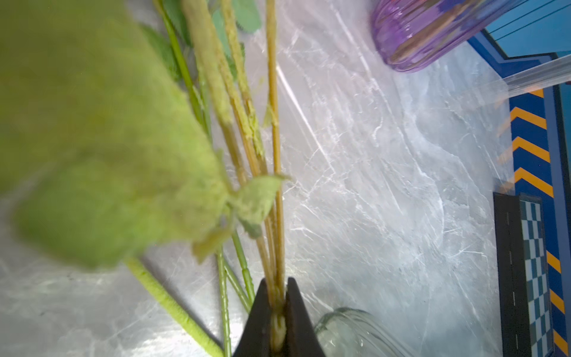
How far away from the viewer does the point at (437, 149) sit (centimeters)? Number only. 33.0
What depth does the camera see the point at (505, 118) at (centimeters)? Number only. 50.7
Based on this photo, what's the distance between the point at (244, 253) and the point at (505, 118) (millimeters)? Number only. 722
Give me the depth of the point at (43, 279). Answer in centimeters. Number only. 11.0
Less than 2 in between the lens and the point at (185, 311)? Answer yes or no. No
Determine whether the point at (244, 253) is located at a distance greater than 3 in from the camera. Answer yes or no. Yes
